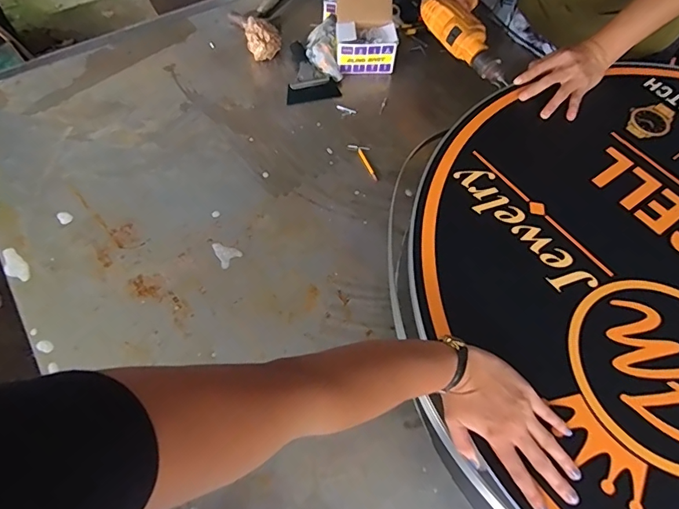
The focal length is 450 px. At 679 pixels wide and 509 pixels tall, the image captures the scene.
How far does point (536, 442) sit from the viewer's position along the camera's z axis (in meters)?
0.496

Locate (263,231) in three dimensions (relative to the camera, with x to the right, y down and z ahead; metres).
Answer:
(-0.142, -0.045, 0.819)

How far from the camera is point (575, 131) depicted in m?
0.766

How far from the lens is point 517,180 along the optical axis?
0.709 m

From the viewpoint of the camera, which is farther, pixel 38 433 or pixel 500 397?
pixel 500 397

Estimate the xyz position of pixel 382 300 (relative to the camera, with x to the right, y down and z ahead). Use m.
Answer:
(0.071, 0.075, 0.766)

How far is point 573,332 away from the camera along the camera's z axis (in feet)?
1.939

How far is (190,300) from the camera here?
2.453 feet

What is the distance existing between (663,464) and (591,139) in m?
0.489

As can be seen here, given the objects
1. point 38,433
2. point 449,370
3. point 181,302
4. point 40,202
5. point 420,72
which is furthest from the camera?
point 420,72

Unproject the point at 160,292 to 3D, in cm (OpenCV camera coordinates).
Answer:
(-30.3, 6.1, 75.1)

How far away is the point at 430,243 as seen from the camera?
64.8cm

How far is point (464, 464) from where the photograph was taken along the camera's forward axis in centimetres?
51.7

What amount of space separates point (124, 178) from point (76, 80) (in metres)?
0.326

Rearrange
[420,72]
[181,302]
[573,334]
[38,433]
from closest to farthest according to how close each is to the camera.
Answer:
[38,433] → [573,334] → [181,302] → [420,72]

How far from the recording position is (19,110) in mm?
949

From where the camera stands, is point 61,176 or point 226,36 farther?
point 226,36

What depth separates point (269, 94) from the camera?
0.992m

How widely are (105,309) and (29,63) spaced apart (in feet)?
2.310

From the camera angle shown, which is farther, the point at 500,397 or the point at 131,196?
the point at 131,196

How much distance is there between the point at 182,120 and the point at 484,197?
2.139ft

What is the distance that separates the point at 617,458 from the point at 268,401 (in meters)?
0.435

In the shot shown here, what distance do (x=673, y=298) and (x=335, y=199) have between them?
1.773ft
